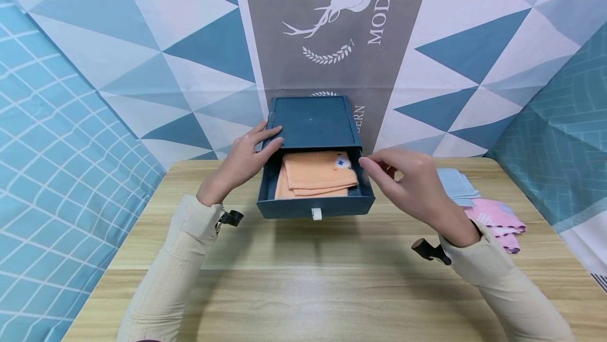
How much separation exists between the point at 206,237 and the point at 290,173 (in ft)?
0.607

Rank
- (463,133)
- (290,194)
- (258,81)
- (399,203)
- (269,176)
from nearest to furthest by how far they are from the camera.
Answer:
1. (399,203)
2. (290,194)
3. (269,176)
4. (258,81)
5. (463,133)

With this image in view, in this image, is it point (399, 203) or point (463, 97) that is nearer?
point (399, 203)

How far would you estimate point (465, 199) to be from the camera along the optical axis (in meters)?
0.553

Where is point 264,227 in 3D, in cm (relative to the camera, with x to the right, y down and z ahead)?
(-10.6, 15.2, 52.9)

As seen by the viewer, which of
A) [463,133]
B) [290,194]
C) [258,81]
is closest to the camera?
[290,194]

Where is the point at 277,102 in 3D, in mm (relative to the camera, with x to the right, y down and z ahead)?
(-73, -176, 516)

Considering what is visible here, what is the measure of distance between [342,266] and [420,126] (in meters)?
0.447

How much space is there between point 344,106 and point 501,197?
18.61 inches

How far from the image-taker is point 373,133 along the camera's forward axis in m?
0.617

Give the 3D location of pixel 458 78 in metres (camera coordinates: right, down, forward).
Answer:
(0.327, -0.225, 0.482)

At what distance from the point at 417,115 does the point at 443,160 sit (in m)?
0.188

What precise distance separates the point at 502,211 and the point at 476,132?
0.791 ft

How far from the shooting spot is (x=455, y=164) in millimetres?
637

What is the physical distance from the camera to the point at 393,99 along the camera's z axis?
1.770 ft

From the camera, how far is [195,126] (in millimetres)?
590

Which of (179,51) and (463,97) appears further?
(463,97)

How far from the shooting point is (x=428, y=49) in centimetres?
44.2

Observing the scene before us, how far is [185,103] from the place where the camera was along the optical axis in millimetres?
530

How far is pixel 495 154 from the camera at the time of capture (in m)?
0.666

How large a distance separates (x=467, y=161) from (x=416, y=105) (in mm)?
270

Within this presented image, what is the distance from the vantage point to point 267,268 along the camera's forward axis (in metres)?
0.463

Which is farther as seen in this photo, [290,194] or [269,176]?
[269,176]
